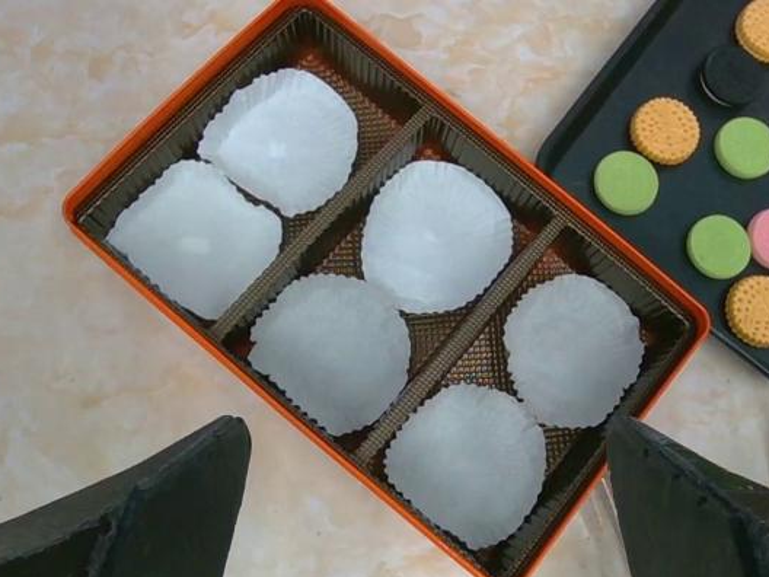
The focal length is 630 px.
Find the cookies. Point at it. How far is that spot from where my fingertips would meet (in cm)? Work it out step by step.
Where the fingertips would meet: pixel (425, 432), depth ≈ 14.9 cm
Cookies: pixel (752, 146), depth ≈ 44.2 cm
Ahead = object depth − fingertip depth = 44.2 − 14.9 = 29.3 cm
Right of the fingertips ≈ 23.1 cm
Down from the fingertips ≈ -16.3 cm
Distance = √(ahead² + right² + down²) = √(29.3² + 23.1² + (-16.3)²) = 40.7 cm
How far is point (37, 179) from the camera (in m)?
0.392
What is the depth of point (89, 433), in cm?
37.1
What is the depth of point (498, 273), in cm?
39.6
